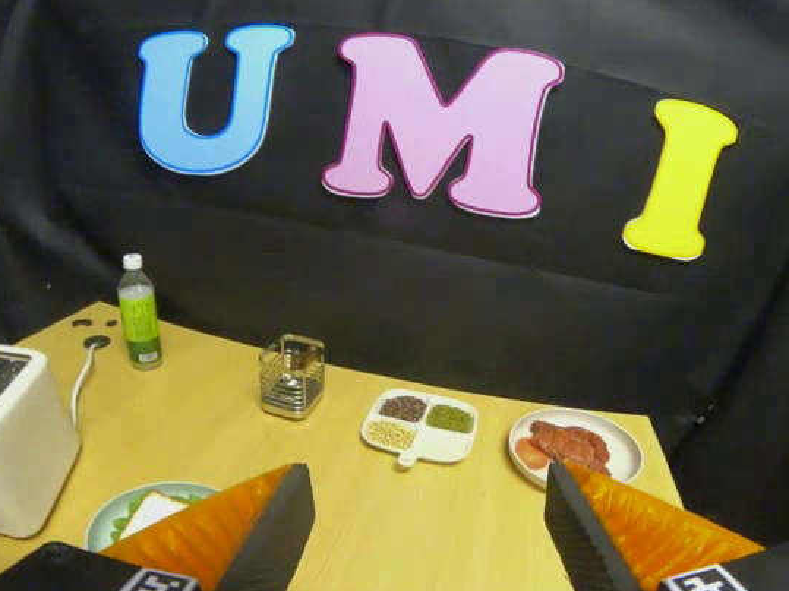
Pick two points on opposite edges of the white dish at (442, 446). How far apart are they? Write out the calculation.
Real size: about 15.4 cm
Edges: (364, 417), (471, 444)
Size in pixels = sqrt((471 - 364)^2 + (444 - 417)^2) = 110 px
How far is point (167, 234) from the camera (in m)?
0.823
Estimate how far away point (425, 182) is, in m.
0.742
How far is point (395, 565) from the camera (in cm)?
41.6
